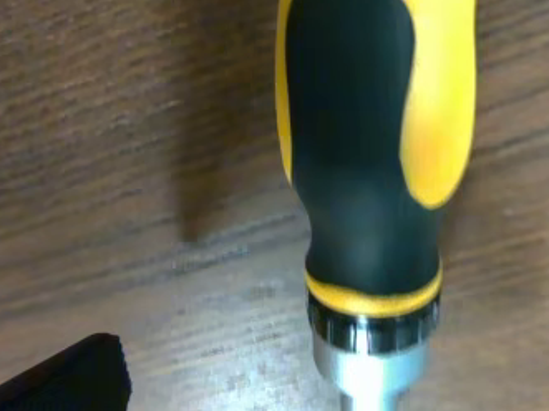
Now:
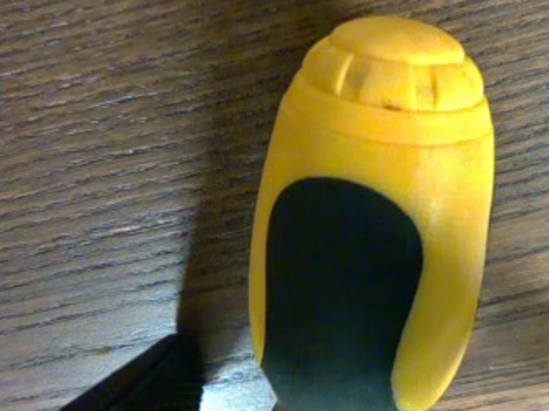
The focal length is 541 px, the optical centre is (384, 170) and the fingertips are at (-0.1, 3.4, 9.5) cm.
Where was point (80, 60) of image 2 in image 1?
out of view
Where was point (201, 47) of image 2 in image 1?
out of view
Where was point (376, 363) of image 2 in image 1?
[386, 142]
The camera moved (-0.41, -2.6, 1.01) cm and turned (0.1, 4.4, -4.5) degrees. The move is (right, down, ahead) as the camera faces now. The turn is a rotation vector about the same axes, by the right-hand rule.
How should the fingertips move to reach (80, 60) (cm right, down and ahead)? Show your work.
In image 1: out of view, so can't triangulate
Depth by eye ≈ 8.2 cm
Right of the camera = (x - centre x) * depth / focal length = (80 - 384) * 8.2 / 541 = -4.6 cm
Down from the camera = (y - centre y) * depth / focal length = (60 - 170) * 8.2 / 541 = -1.7 cm
Offset = (right, down, depth) - fingertips = (-4.6, -1.7, 8.2) - (-0.1, 3.4, 9.5) = (-4.5, -5.1, -1.3) cm
Is that point where the fingertips would close? no
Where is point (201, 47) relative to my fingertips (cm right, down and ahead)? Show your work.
In image 1: out of view, so can't triangulate
Depth by eye ≈ 8.1 cm
Right of the camera = (x - centre x) * depth / focal length = (201 - 384) * 8.1 / 541 = -2.7 cm
Down from the camera = (y - centre y) * depth / focal length = (47 - 170) * 8.1 / 541 = -1.8 cm
Offset = (right, down, depth) - fingertips = (-2.7, -1.8, 8.1) - (-0.1, 3.4, 9.5) = (-2.6, -5.2, -1.4) cm
Is that point where the fingertips would close? no
